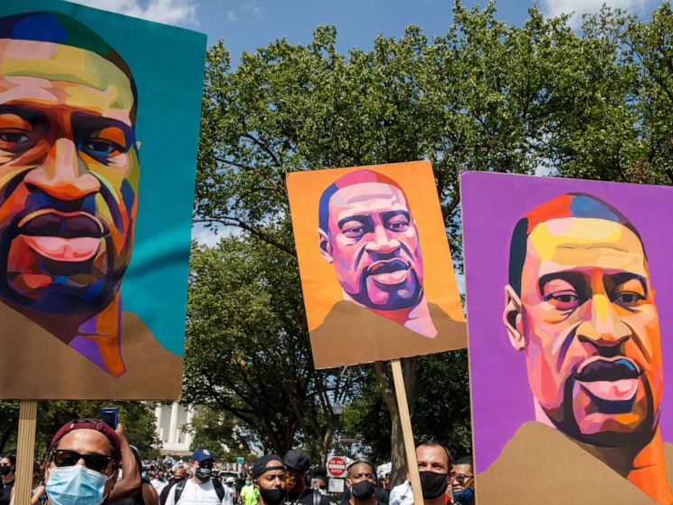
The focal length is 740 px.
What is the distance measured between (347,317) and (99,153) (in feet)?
7.12

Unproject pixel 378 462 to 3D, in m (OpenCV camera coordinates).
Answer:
(1.96, 9.82, 34.40)

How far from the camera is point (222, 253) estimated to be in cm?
3061

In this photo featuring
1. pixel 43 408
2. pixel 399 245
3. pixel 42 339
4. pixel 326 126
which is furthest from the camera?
pixel 43 408

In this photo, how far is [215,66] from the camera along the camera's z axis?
18121 millimetres

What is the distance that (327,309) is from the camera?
17.9 ft

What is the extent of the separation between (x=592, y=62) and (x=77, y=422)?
53.0ft

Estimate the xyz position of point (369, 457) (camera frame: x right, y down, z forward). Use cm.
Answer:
(158, 979, 3521)

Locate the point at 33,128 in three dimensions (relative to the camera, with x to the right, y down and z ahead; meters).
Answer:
(-1.67, -0.68, 4.06)

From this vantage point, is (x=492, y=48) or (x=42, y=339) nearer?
(x=42, y=339)

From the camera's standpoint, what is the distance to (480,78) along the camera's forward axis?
664 inches

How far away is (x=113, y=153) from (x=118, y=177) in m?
0.14

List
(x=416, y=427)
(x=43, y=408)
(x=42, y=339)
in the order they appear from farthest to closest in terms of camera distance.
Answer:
(x=43, y=408) > (x=416, y=427) > (x=42, y=339)

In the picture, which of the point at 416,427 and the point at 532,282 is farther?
the point at 416,427

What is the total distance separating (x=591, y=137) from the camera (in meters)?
15.5

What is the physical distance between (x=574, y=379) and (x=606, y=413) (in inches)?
12.2

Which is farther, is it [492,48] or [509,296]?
[492,48]

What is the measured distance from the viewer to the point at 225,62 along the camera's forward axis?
716 inches

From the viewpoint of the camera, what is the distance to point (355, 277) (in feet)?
18.5

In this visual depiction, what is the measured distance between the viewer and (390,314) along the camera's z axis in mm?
5487

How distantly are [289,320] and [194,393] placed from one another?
8.58 meters

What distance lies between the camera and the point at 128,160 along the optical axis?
4239 millimetres

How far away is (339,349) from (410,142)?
1181 centimetres
